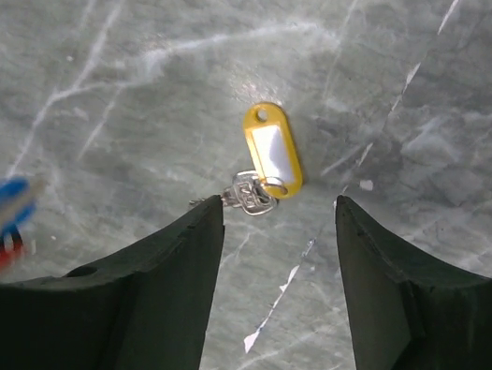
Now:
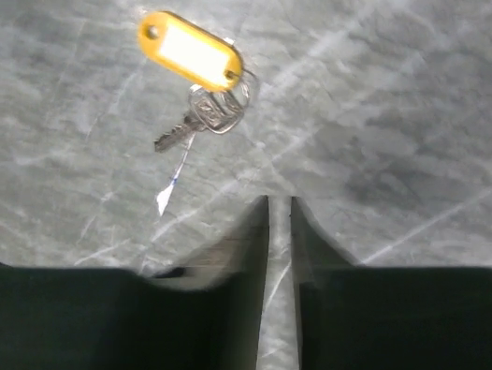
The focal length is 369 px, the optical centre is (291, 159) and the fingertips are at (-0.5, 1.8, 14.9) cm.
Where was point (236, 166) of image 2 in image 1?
[314, 322]
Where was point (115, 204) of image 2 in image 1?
[208, 341]
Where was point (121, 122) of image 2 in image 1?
[218, 285]
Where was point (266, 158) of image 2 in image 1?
[340, 319]
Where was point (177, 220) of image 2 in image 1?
[260, 357]
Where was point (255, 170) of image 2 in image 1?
[331, 326]
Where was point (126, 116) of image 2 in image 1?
[223, 281]
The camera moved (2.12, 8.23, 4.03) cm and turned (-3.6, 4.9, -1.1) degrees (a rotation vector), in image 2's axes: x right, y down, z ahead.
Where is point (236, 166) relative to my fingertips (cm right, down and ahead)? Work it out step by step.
In image 1: (314, 322)
Lens distortion: small
Without the rotation = (314, 322) rotated by (3.6, -4.9, 1.1) degrees = (279, 295)
Shift in y = 295 − 166 = 129 px
Pixels from centre = 295 − 159 = 136 px
Depth = (focal length × move down − pixels from centre × move ahead) / shift = (369 × 8.23 − 136 × 4.03) / 129 = (3036.87 − 548.08) / 129 = 2488.79 / 129 = 19.3 cm
Right of the camera = (x − centre x) × depth / focal length = (236 − 291) × 19.3 / 369 = -2.9 cm
Down from the camera = (y − centre y) × depth / focal length = (166 − 159) × 19.3 / 369 = 0.4 cm
From the fingertips = (right, down, depth) − fingertips = (-2.9, 0.4, 19.3) − (-0.5, 1.8, 14.9) = (-2.4, -1.4, 4.4) cm
Would closing now pinch that exact spot? no
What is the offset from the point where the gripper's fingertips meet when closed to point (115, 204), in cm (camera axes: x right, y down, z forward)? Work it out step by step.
In image 1: (208, 341)
Lens distortion: small
Without the rotation = (208, 341) rotated by (3.6, -4.9, 1.1) degrees = (174, 315)
Shift in y = 315 − 204 = 111 px
Pixels from centre = 315 − 159 = 156 px
Depth = (focal length × move down − pixels from centre × move ahead) / shift = (369 × 8.23 − 156 × 4.03) / 111 = (3036.87 − 628.68) / 111 = 2408.19 / 111 = 21.7 cm
Right of the camera = (x − centre x) × depth / focal length = (115 − 291) × 21.7 / 369 = -10.4 cm
Down from the camera = (y − centre y) × depth / focal length = (204 − 159) × 21.7 / 369 = 2.6 cm
From the fingertips = (right, down, depth) − fingertips = (-10.4, 2.6, 21.7) − (-0.5, 1.8, 14.9) = (-9.9, 0.8, 6.8) cm
Would closing now pinch that exact spot? no
